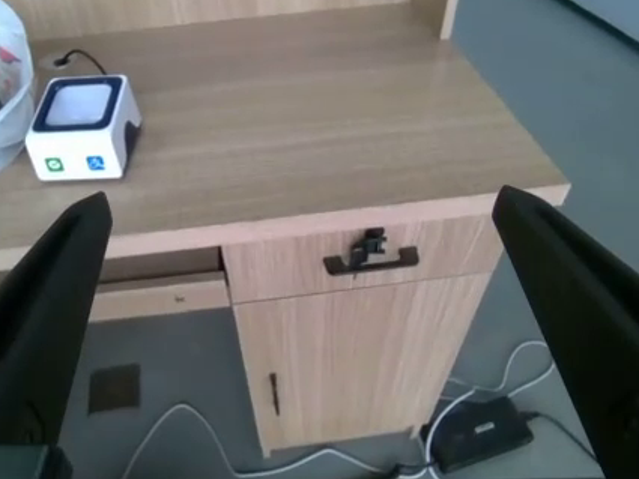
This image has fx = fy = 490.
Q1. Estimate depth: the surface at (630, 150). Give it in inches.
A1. 74.0

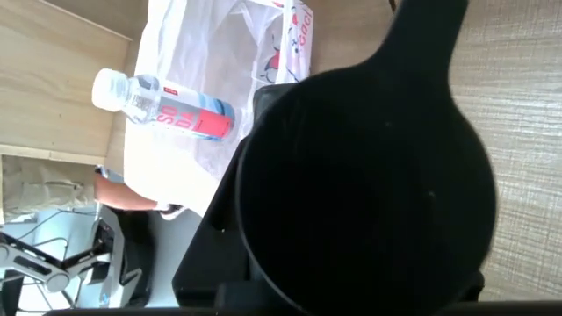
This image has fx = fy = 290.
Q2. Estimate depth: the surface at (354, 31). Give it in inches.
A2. 13.9

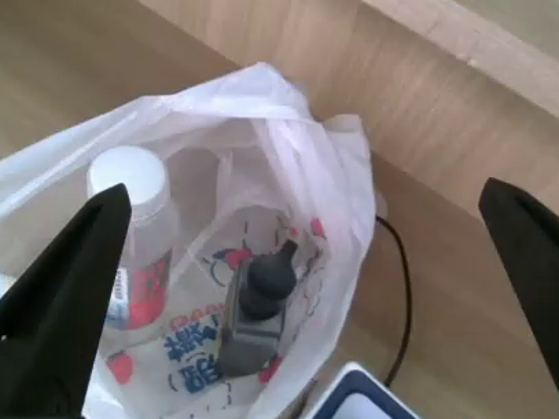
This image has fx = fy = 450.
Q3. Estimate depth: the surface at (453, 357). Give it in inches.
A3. 17.6

